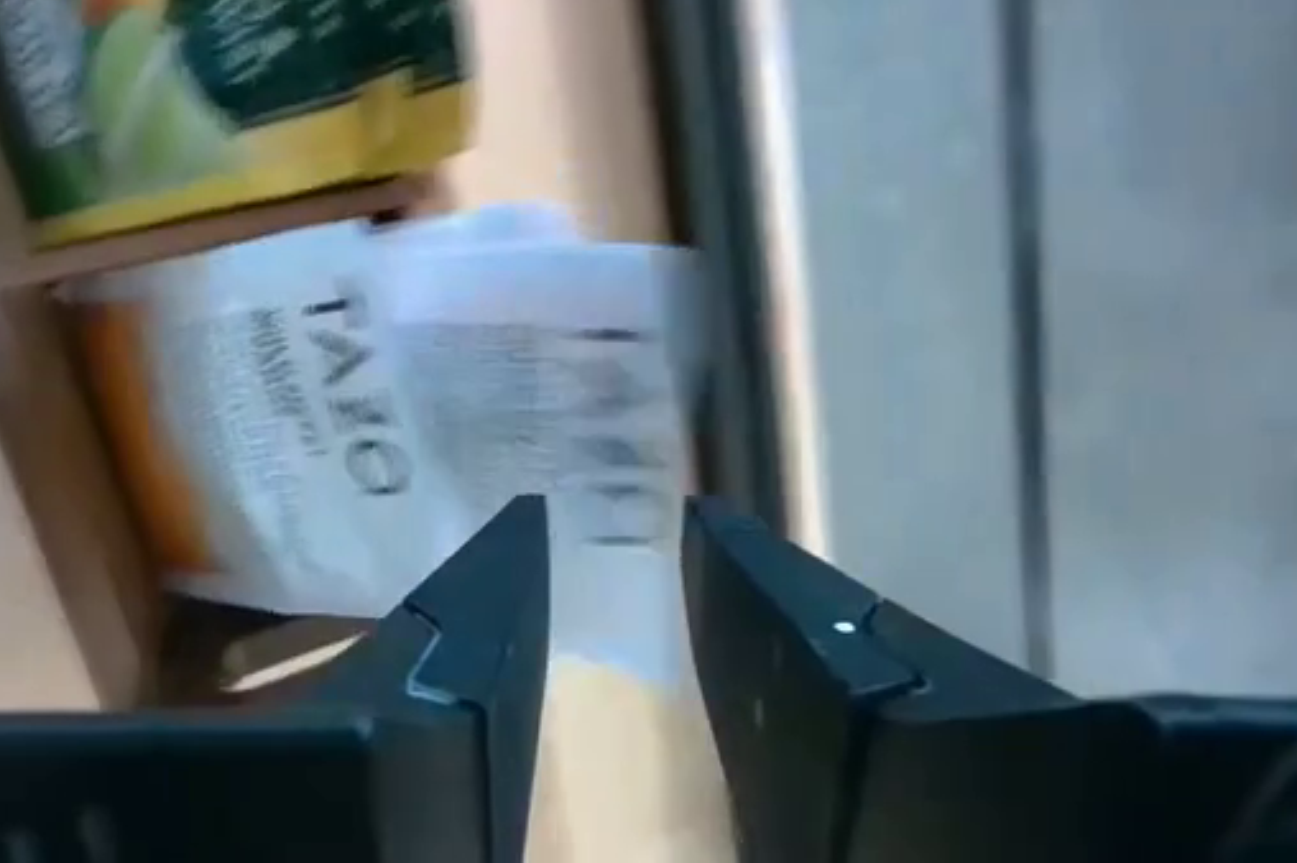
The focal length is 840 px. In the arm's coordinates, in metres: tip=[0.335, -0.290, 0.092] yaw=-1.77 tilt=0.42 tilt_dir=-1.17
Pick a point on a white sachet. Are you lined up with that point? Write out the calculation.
White sachet: pixel (338, 455)
Spot straight below the gripper: (585, 513)
Error right in the image ≈ -0.033 m
Error up in the image ≈ 0.008 m
Image right, in the arm's axes = (cos(yaw), sin(yaw)) = (cos(-1.77), sin(-1.77)) = (-0.198, -0.980)
Image up, in the arm's axes = (-sin(yaw), cos(yaw)) = (0.980, -0.198)
Move = error right × image right + error up × image up = -0.033 × (-0.198, -0.980) + 0.008 × (0.980, -0.198) = (0.014, 0.031) m
New position = tip + move = (0.335, -0.290) + (0.014, 0.031) = (0.349, -0.259) m
Length of the move = √(0.014² + 0.031²) = 0.034 m
Lined up (within 0.02 m)? 0.034 ≥ 0.02, so no
